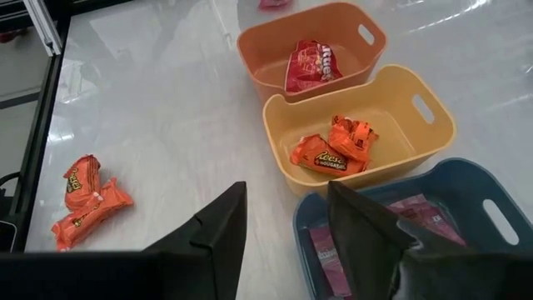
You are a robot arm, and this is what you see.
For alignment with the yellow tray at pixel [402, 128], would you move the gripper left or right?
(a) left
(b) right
(b)
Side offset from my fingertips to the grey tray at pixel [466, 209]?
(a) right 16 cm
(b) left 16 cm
(a)
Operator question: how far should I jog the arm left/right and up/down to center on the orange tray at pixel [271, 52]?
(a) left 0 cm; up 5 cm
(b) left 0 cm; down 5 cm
(a)
